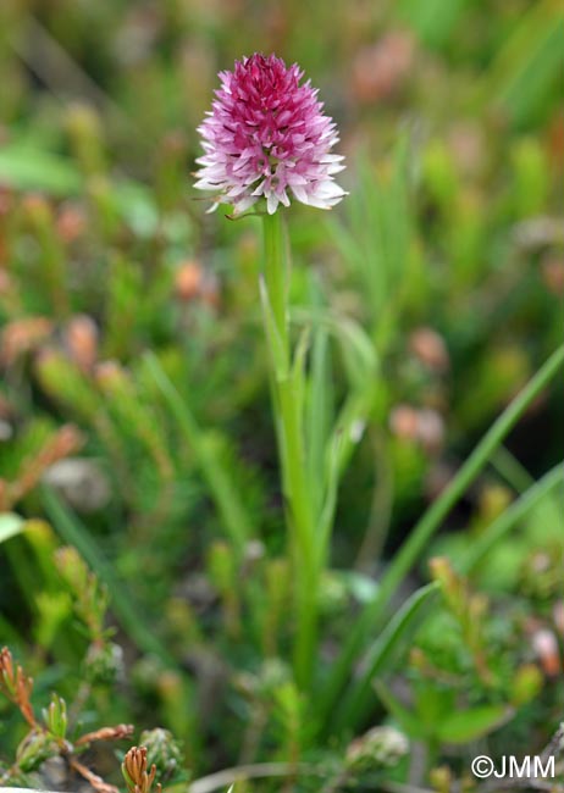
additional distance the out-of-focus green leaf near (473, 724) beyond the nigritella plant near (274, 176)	3.8 cm
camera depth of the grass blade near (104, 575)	27.4 cm
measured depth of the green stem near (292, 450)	24.4 cm
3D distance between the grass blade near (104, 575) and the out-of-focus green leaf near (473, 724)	7.9 cm
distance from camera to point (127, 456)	30.8 cm
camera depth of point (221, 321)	33.8 cm
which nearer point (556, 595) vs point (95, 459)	point (556, 595)
